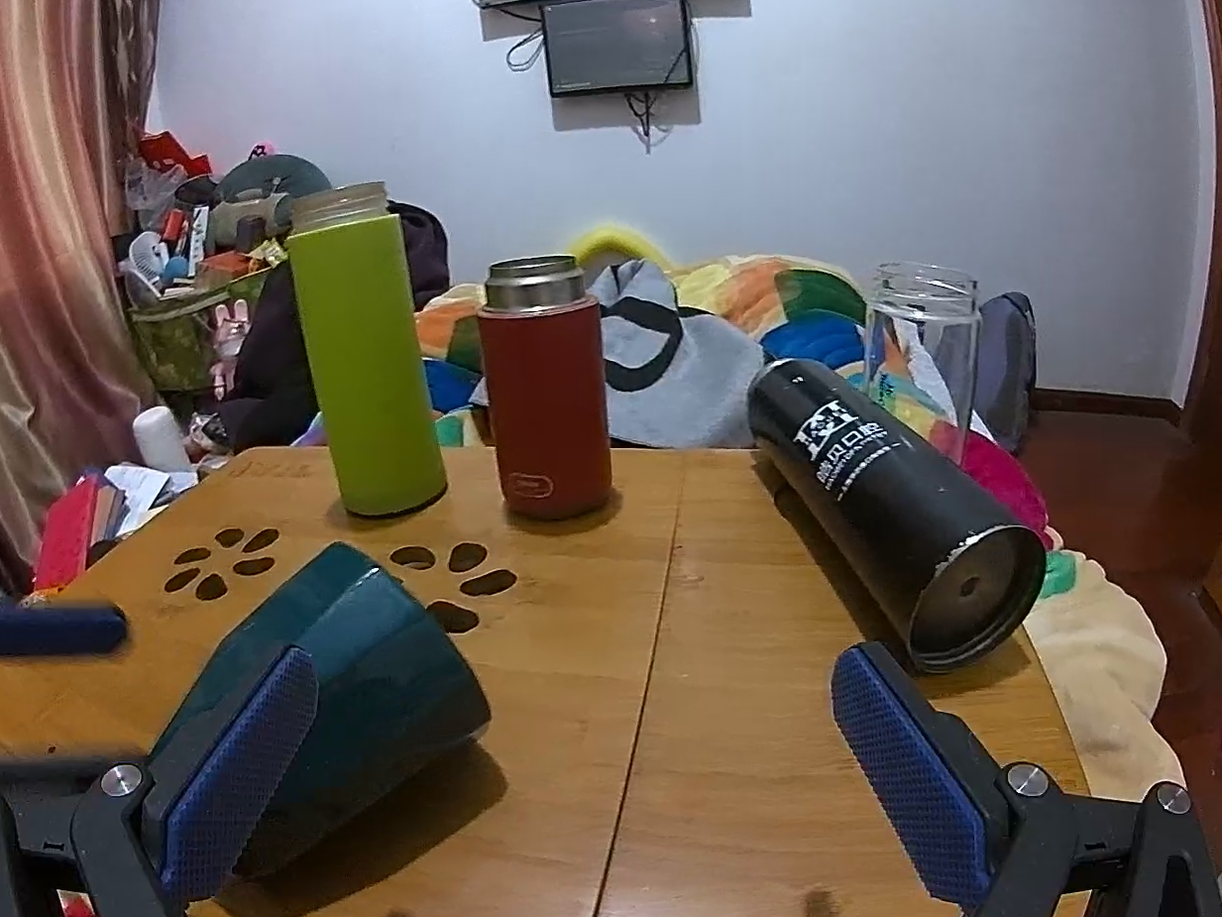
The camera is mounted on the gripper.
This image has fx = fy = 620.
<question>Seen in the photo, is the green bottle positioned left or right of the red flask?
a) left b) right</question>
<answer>a) left</answer>
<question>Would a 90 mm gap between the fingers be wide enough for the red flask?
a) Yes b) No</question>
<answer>a) Yes</answer>
